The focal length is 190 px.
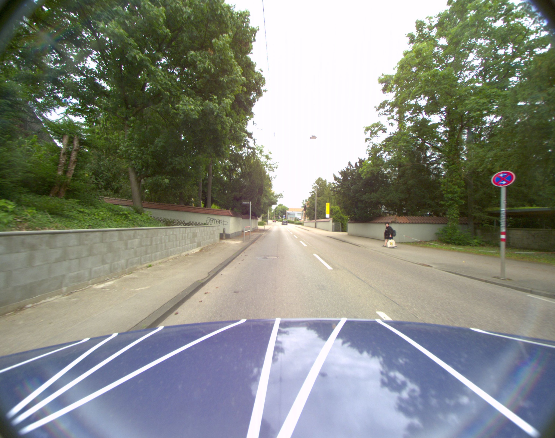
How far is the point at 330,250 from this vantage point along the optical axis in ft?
36.7

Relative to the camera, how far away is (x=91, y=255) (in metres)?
4.17

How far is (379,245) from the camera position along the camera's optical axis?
42.8 ft

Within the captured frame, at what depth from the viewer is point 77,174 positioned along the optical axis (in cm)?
634

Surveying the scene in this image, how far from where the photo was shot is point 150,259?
239 inches

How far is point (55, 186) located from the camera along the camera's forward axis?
19.3 ft

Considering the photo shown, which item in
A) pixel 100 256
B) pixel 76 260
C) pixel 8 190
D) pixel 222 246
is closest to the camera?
pixel 76 260

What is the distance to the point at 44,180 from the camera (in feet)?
18.9

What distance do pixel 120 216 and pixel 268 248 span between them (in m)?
7.49

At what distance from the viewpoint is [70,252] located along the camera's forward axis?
374 cm

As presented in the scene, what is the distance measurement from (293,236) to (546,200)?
15.8 m

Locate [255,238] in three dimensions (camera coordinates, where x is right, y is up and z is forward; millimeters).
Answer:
(-2021, -1544, 16958)

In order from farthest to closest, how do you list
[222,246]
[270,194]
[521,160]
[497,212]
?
[270,194], [497,212], [222,246], [521,160]

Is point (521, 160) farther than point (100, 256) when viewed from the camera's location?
Yes

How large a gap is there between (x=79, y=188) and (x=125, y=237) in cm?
301

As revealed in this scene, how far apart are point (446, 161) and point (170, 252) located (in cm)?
1794

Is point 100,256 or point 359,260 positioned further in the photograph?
point 359,260

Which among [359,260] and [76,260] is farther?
[359,260]

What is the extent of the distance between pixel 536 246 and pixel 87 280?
785 inches

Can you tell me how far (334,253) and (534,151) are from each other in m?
8.66

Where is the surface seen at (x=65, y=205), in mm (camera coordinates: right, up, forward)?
(-5949, 445, 5448)

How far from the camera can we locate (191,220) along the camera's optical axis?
1479 centimetres

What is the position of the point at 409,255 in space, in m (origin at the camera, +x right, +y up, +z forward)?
(6.56, -1.72, 9.78)
